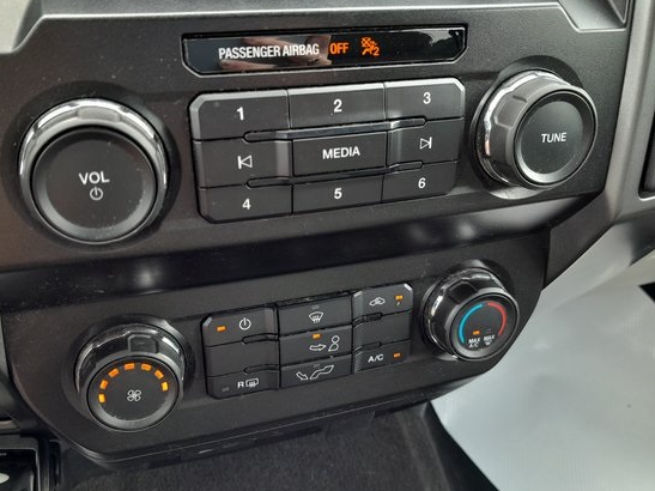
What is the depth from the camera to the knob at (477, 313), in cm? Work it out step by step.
Edges: (423, 313), (519, 313)
Physical size parallel to the image plane ≈ 5.0 cm
Size in the image = 519 − 423 = 96 px
Focal length ≈ 600 px
Depth = focal length × physical size ÷ size in the image = 600 × 5.0 ÷ 96 = 31.2 cm
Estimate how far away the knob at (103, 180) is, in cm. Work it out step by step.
Edges: (18, 171), (168, 171)
Physical size parallel to the image plane ≈ 4.9 cm
Size in the image = 168 − 18 = 150 px
Depth = focal length × physical size ÷ size in the image = 600 × 4.9 ÷ 150 = 19.6 cm
